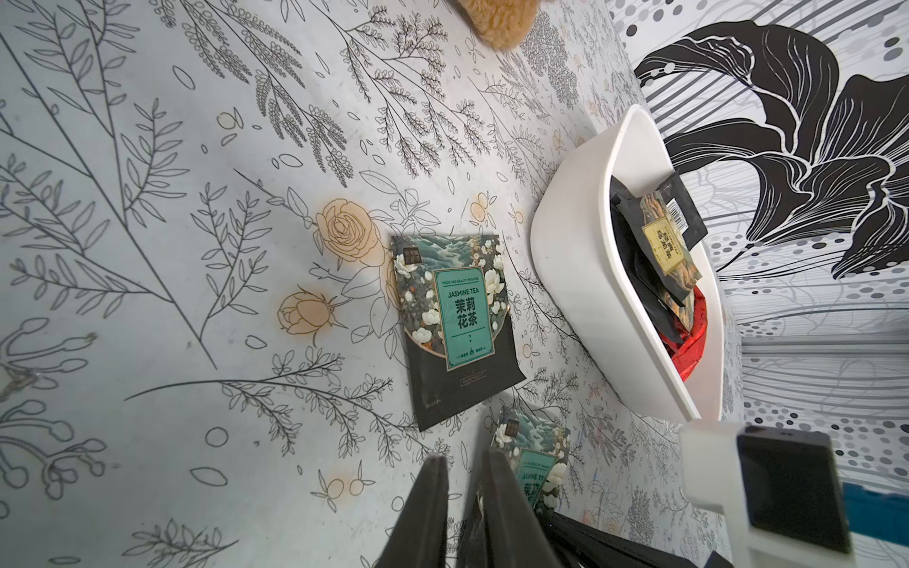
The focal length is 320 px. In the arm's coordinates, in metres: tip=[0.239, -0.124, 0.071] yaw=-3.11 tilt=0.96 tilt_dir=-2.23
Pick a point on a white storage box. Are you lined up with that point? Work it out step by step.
White storage box: at (580, 275)
Spot straight below the gripper: (366, 434)
Error right in the picture ≈ 0.121 m
Error up in the picture ≈ 0.078 m
Picture right, in the arm's axes = (cos(yaw), sin(yaw)) = (cos(-3.11), sin(-3.11)) = (-1.000, -0.032)
Picture up, in the arm's axes = (-sin(yaw), cos(yaw)) = (0.032, -1.000)
Move = error right · picture right + error up · picture up = 0.121 · (-1.000, -0.032) + 0.078 · (0.032, -1.000) = (-0.119, -0.082) m
Target = tip + move = (0.239, -0.124) + (-0.119, -0.082) = (0.120, -0.206) m
Distance to move = √((-0.119)² + (-0.082)²) = 0.145 m
Lined up (within 0.02 m)? 0.145 ≥ 0.02, so no
